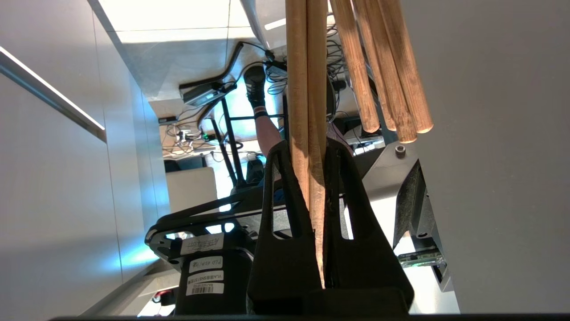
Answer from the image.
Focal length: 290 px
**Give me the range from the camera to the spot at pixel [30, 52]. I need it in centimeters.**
around 41.6 centimeters

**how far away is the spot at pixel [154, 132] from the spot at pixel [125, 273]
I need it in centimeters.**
around 82.9 centimeters

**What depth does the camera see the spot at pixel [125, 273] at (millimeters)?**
around 633 millimeters

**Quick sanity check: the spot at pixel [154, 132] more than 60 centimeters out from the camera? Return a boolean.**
true

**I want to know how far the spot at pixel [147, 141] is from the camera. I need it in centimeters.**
around 113.3 centimeters

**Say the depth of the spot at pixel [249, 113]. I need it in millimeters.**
around 1571 millimeters

